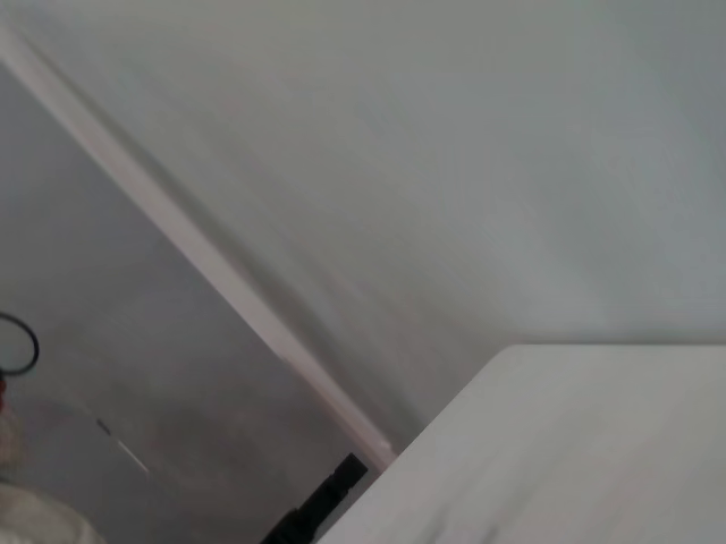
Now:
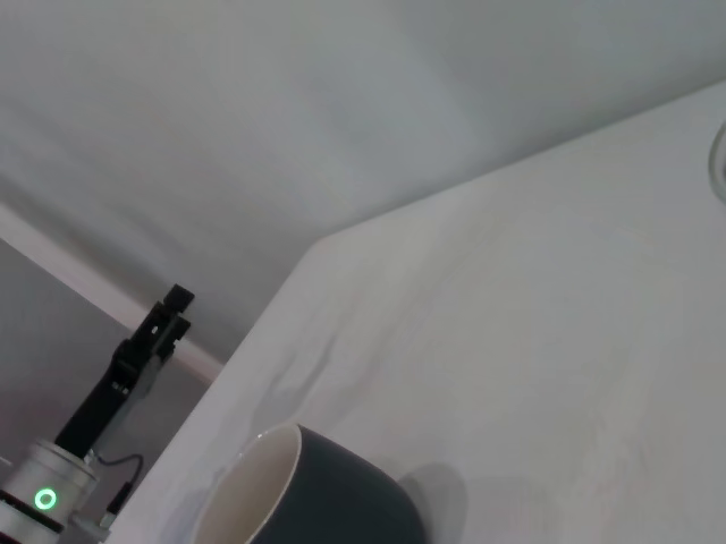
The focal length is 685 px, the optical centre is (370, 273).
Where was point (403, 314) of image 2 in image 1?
[652, 509]
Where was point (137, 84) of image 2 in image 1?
[354, 152]
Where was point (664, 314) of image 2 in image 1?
out of view
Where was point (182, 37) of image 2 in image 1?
[415, 117]
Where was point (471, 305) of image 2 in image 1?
out of view
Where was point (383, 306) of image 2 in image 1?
[619, 481]
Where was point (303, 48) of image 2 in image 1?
[558, 149]
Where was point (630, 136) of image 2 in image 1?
out of view
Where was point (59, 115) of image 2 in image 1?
[267, 165]
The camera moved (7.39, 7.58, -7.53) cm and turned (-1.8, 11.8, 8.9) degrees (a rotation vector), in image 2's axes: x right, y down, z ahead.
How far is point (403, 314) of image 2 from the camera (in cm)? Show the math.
In image 1: (652, 509)
Lens distortion: small
With the camera's turn undone = (652, 509) rotated by (1.8, -11.8, -8.9) degrees = (525, 439)
Parallax in y = 439 - 314 = 125 px
Pixels from centre = 439 - 273 = 166 px
Depth = (focal length · move down - pixels from centre · move ahead) / parallax = (685 · 7.58 - 166 · (-7.53)) / 125 = (5192.3 - (-1249.98)) / 125 = 6442.28 / 125 = 51.5 cm
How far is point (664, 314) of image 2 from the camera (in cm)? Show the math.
In image 1: out of view, so can't triangulate
Depth by eye ≈ 30.9 cm
